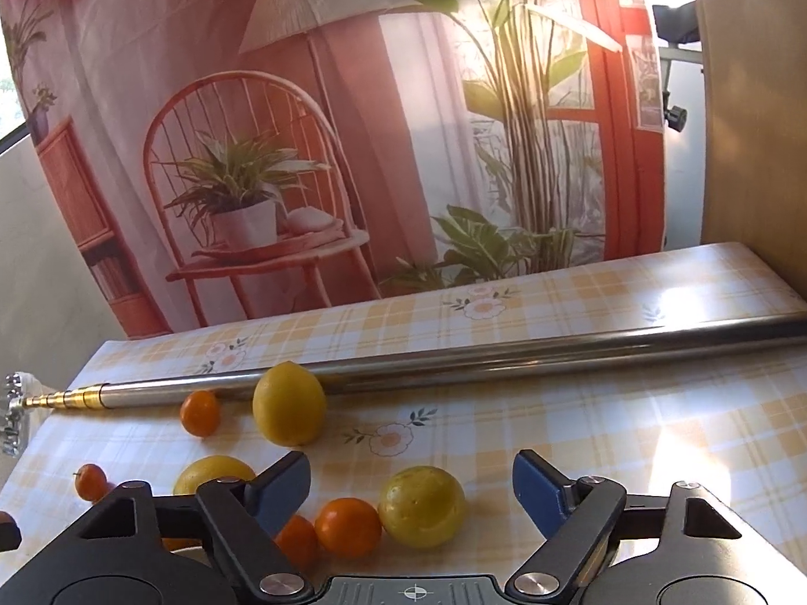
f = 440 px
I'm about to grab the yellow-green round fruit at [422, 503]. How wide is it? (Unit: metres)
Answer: Roughly 0.045 metres
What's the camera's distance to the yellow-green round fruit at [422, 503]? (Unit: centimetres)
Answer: Roughly 21.1 centimetres
